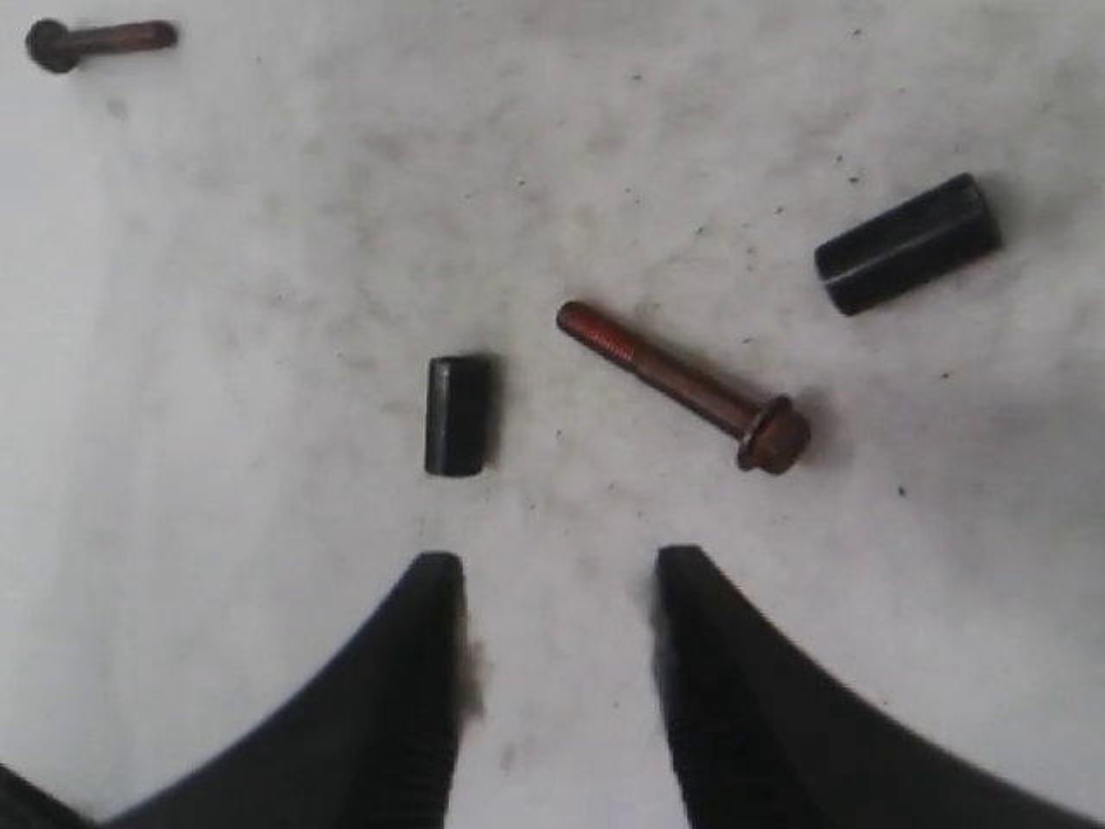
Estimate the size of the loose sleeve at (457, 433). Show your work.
Real size ≈ 3.6 cm
Edges: (455, 477), (462, 357)
Apparent size = √((462 − 455)² + (477 − 357)²) = 120 px
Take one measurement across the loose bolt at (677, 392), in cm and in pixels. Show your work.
Real size ≈ 6.1 cm
Edges: (592, 352), (801, 451)
Apparent size = √((801 − 592)² + (451 − 352)²) = 231 px
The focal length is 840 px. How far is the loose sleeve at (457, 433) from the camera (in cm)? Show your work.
Distance from the camera = focal length × real size ÷ apparent size = 840 × 3.6 ÷ 120 = 25.2 cm
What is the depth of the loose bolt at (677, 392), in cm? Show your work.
Distance from the camera = focal length × real size ÷ apparent size = 840 × 6.1 ÷ 231 = 22.2 cm
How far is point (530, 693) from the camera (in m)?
0.263
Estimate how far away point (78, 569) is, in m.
0.392
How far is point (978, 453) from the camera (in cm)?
19.0
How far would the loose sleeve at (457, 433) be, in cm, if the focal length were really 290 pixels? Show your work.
Distance from the camera = focal length × real size ÷ apparent size = 290 × 3.6 ÷ 120 = 8.7 cm
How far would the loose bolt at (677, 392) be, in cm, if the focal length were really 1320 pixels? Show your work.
Distance from the camera = focal length × real size ÷ apparent size = 1320 × 6.1 ÷ 231 = 34.9 cm
